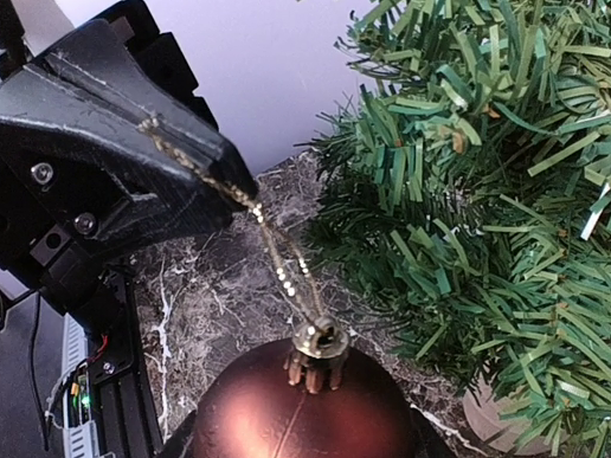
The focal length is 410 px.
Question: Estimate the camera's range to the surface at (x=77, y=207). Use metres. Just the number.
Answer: 0.108

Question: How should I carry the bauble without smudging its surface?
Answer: Hold it gently by its hanging loop and let it dangle clear of anything it could knock against.

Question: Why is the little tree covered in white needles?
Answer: Its needles are green, not white.

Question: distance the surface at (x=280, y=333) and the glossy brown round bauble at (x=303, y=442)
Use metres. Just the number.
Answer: 0.352

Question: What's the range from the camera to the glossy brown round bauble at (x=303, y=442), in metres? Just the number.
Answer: 0.065

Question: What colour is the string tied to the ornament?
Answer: Gold

